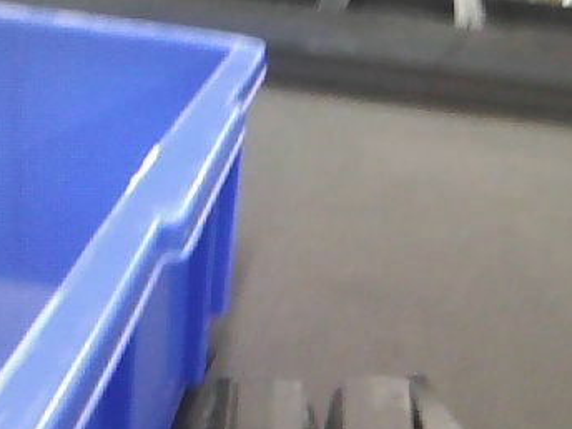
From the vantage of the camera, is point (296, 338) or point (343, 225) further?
point (343, 225)

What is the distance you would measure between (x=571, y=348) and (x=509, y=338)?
0.130 ft

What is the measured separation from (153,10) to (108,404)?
33.89 inches

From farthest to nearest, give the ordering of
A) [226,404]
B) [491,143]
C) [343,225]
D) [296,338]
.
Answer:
[491,143] → [343,225] → [296,338] → [226,404]

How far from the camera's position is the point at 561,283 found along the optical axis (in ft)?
2.001

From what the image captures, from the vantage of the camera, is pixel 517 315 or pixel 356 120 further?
pixel 356 120

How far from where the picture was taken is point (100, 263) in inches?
9.04

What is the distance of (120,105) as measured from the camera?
0.473m

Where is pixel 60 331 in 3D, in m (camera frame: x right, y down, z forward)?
(-0.054, 0.028, 0.200)

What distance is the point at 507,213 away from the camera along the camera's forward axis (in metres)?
0.718

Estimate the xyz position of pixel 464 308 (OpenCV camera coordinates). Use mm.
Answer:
(123, 65, 564)

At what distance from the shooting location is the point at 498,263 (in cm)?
63.1

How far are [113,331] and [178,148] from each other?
115 millimetres

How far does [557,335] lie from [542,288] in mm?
64

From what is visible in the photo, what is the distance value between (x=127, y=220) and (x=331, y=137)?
617 mm

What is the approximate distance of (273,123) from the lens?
0.879 meters

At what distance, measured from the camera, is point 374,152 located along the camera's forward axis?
2.717ft

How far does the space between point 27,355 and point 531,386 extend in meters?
0.370

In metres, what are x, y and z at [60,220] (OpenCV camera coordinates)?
(-0.137, 0.004, 0.507)

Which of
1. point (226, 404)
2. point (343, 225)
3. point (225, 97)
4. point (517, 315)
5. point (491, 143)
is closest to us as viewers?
point (226, 404)

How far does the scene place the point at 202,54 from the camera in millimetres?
457

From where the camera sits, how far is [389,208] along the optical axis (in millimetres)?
706

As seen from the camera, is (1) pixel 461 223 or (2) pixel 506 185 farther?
(2) pixel 506 185
